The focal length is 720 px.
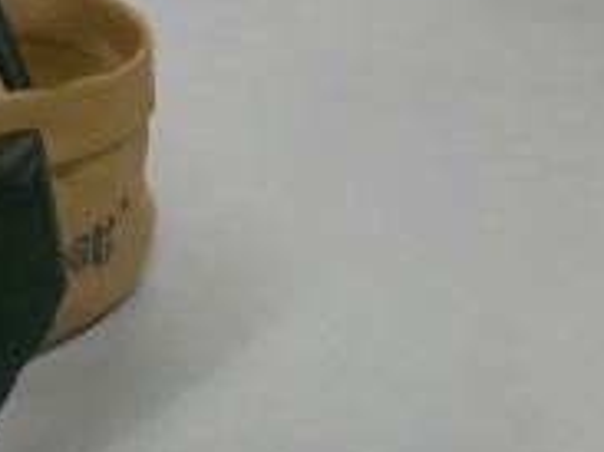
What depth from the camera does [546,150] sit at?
12.95 inches

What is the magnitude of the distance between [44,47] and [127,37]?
0.104 ft

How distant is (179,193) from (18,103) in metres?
0.11

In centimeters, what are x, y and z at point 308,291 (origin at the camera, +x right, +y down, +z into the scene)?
(0.3, 2.0, 22.8)

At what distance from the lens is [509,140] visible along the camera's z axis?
0.33 m

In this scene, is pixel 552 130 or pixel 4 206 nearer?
pixel 4 206

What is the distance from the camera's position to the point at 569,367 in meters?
0.22

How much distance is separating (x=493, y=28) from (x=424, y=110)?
147 mm

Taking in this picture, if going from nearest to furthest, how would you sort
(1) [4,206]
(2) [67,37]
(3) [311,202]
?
(1) [4,206], (2) [67,37], (3) [311,202]

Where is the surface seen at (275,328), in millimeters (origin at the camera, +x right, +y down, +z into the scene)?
(-7, 30, 213)

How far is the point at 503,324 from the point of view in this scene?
9.02 inches

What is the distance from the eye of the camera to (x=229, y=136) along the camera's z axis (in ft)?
0.96

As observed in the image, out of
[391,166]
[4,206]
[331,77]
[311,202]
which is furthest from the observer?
[331,77]

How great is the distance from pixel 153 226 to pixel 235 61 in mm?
161

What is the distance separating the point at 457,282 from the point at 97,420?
0.12 metres

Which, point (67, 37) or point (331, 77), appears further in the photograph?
point (331, 77)

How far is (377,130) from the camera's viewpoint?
318 mm

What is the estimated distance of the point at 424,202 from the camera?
10.92 inches

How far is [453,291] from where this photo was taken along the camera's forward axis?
0.782 ft

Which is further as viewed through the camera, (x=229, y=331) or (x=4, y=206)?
(x=229, y=331)

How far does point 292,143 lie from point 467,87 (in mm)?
123

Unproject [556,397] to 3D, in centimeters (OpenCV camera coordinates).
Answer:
(7.4, 5.0, 20.7)

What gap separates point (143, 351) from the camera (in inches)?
7.86
